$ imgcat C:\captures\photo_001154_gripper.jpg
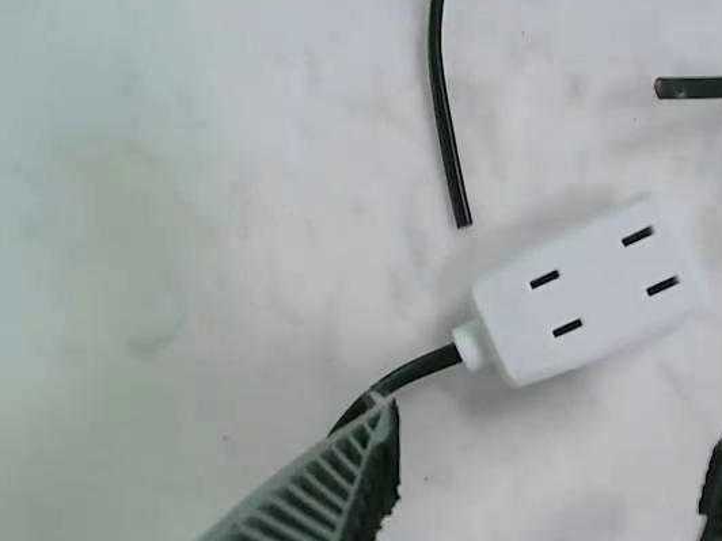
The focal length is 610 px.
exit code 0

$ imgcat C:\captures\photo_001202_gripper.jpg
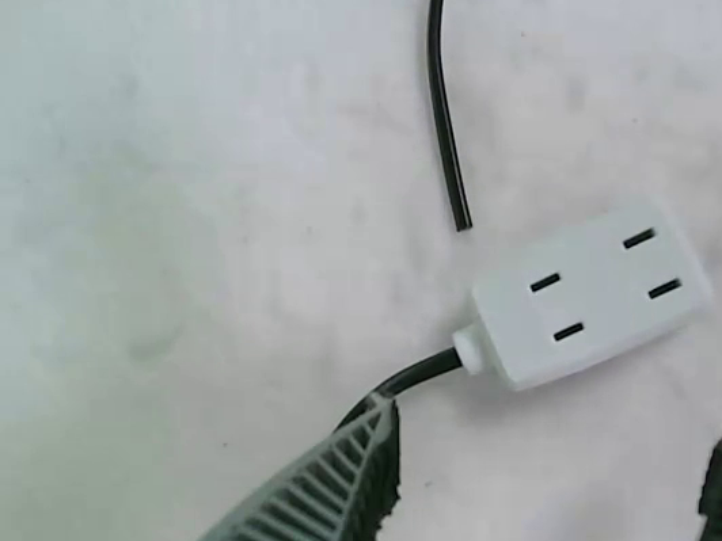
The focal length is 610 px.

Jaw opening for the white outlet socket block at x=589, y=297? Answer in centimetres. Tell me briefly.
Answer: Close to 2.9 cm.
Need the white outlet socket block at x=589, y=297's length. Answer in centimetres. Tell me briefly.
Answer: close to 4.6 cm
